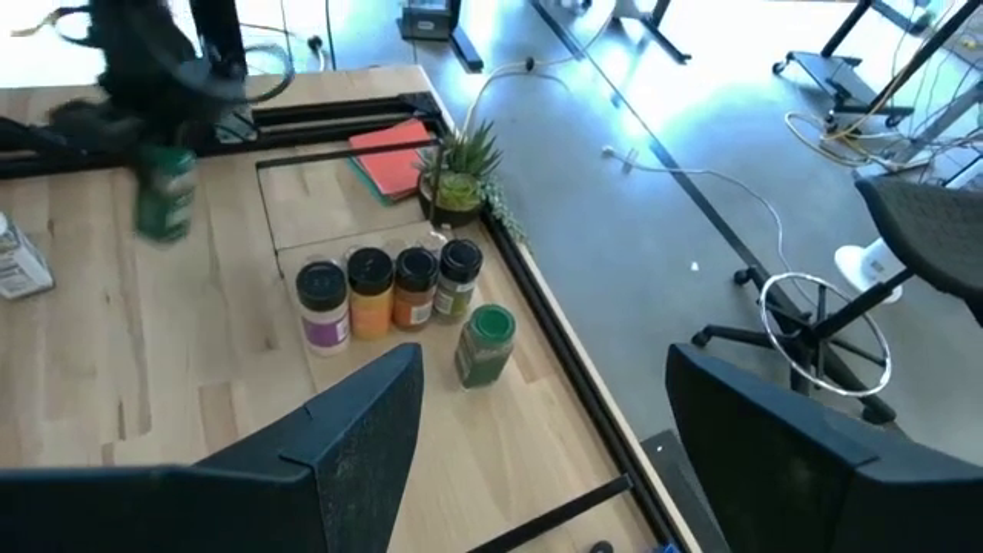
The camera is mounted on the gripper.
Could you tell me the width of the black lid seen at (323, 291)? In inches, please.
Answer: Just about 1.7 inches.
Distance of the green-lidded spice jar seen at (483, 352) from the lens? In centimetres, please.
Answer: 48.4 centimetres.
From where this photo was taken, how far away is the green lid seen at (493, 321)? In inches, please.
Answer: About 18.9 inches.
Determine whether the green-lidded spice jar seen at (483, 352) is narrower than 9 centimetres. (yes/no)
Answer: Yes.
